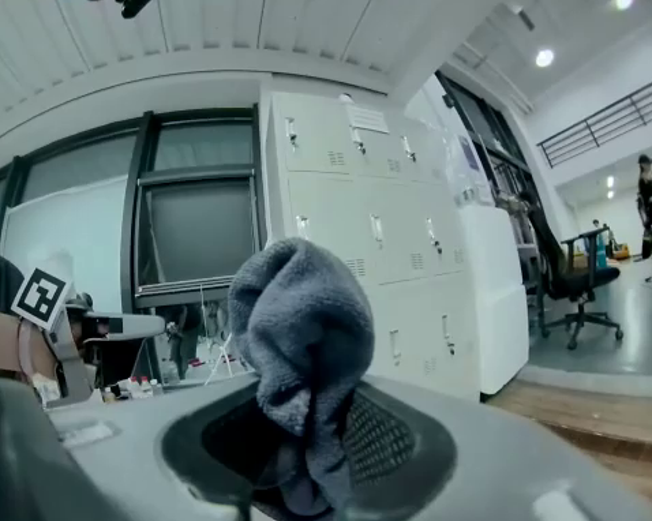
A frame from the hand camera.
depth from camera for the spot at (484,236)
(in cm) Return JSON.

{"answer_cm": 97.8}

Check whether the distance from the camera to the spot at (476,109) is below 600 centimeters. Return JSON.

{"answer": true}

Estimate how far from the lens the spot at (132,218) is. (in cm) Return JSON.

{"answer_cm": 104.6}

